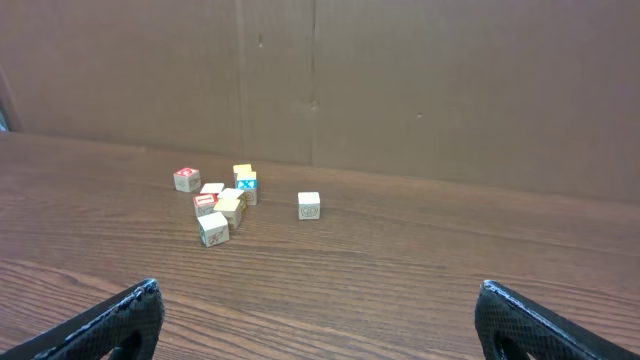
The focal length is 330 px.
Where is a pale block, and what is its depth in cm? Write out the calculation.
Pixel: (185, 176)
Edge pixels: (174, 180), (200, 180)
Apparent size = 200 - 174 = 26 px
Actual size ≈ 4.1 cm
Distance = focal length * actual size / apparent size = 330 * 4.1 / 26 = 52.0 cm
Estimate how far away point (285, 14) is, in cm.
54.7
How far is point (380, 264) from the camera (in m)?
0.388
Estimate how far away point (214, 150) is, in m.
0.697
